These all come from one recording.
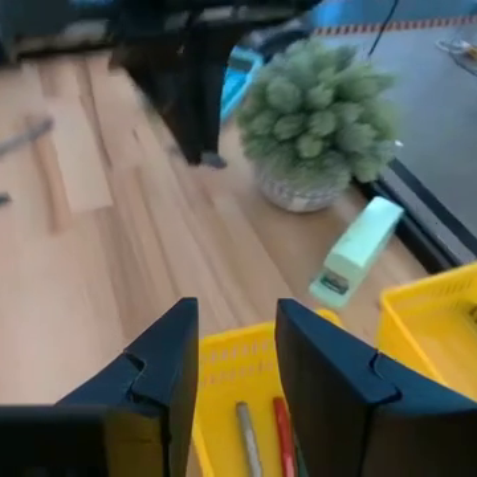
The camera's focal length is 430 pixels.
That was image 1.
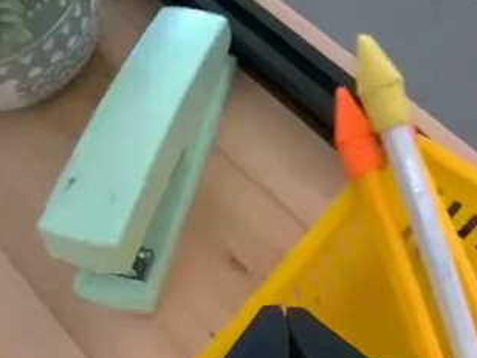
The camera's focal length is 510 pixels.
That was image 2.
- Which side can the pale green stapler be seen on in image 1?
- right
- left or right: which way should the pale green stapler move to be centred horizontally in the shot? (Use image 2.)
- right
